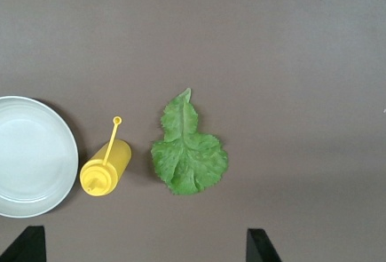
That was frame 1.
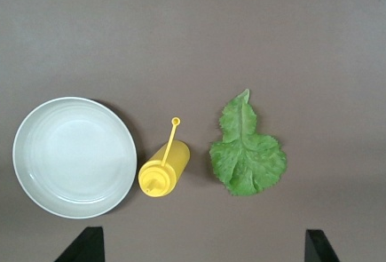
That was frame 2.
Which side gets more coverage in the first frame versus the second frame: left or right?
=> right
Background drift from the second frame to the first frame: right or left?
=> left
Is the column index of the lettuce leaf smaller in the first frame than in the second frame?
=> yes
